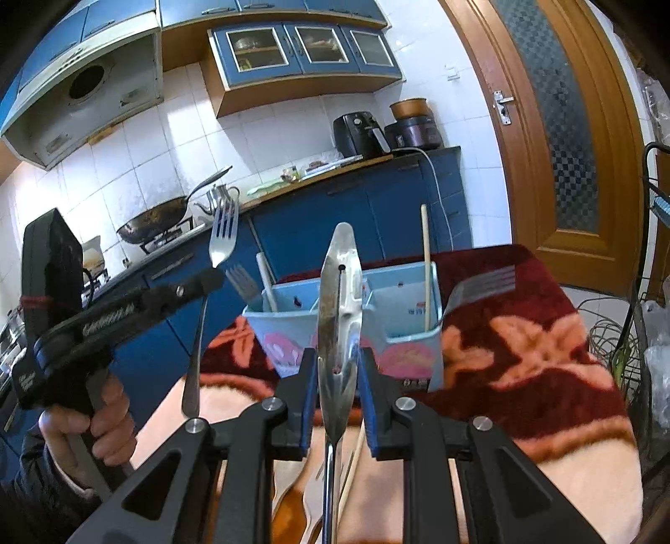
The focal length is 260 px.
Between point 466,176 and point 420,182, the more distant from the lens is point 466,176.
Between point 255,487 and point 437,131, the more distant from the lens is point 437,131.
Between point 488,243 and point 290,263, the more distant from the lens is point 488,243.
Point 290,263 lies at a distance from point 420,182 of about 76 cm.
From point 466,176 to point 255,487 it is 165 cm.
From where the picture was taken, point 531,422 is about 14 cm away.
